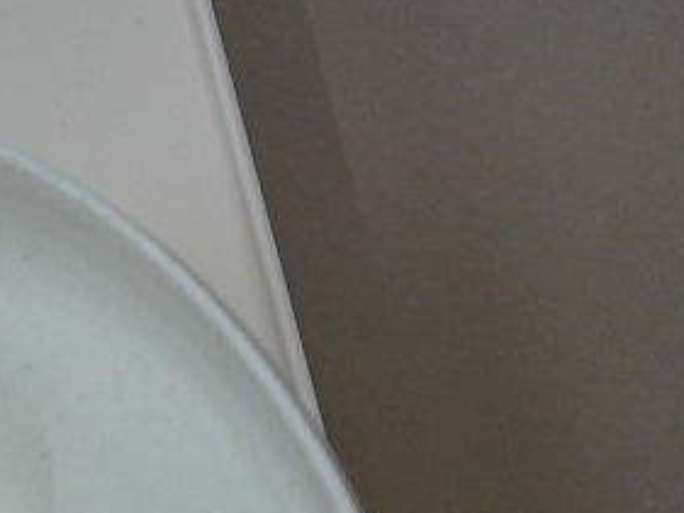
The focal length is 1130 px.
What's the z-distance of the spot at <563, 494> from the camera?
24.1 cm
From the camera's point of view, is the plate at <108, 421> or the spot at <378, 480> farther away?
the spot at <378, 480>
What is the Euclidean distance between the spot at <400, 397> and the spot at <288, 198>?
5.0 cm
